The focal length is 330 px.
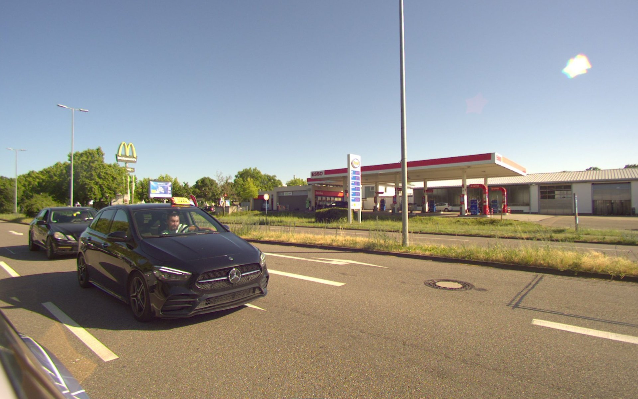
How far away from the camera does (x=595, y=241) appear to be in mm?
15964

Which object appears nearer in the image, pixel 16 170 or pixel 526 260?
pixel 526 260

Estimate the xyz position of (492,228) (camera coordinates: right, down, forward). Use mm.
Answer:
(12569, 2068, 23301)

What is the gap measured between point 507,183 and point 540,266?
50.0 metres

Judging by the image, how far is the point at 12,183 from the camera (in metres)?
55.4

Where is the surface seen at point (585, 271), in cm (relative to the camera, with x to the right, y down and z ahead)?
(538, 141, 657)

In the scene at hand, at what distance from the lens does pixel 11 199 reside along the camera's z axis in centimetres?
5237

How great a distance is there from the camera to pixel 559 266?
6.99 m

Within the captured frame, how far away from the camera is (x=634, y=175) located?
42.6 meters

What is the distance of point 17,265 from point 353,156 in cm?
2646

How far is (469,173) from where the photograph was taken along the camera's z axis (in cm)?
4038

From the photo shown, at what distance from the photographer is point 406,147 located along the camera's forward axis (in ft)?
32.3

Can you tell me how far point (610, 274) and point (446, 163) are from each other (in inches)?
1136

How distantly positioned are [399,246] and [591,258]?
4236mm

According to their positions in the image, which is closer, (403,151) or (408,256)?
(408,256)

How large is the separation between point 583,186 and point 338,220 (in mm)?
36501

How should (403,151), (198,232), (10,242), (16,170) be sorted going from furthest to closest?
(16,170) → (10,242) → (403,151) → (198,232)

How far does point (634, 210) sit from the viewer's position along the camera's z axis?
4138cm

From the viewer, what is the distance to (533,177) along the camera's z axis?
52861 millimetres

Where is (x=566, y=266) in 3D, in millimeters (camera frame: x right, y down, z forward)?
(5263, 1386, 6924)

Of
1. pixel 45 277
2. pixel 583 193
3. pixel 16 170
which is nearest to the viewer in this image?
pixel 45 277

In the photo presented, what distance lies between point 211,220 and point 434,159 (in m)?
32.3

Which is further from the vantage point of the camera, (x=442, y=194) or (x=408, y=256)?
(x=442, y=194)
